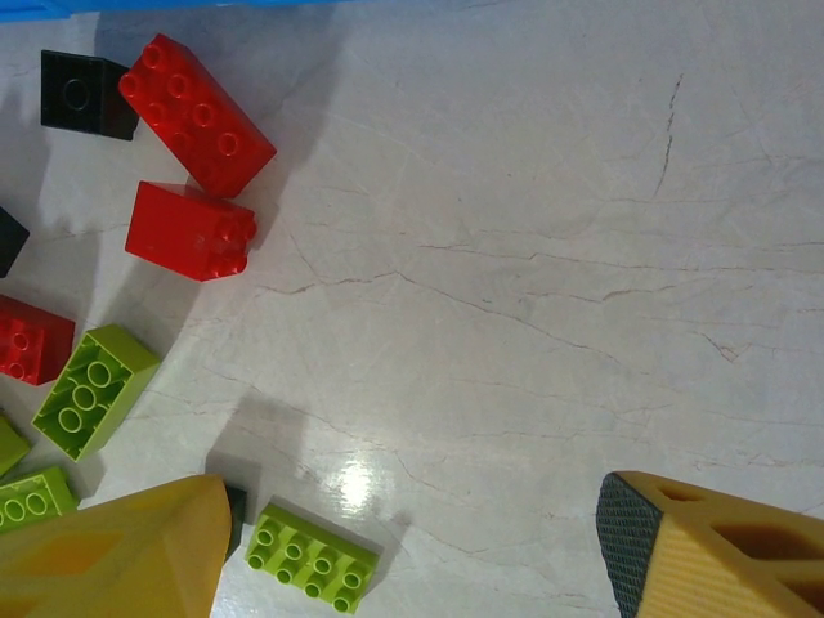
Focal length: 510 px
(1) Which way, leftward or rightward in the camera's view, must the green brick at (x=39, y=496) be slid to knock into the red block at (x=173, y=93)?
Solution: Rightward
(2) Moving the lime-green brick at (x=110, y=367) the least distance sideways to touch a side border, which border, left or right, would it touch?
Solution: Left
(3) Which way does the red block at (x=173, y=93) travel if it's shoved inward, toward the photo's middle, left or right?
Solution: Right
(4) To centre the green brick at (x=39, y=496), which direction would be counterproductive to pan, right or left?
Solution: Right
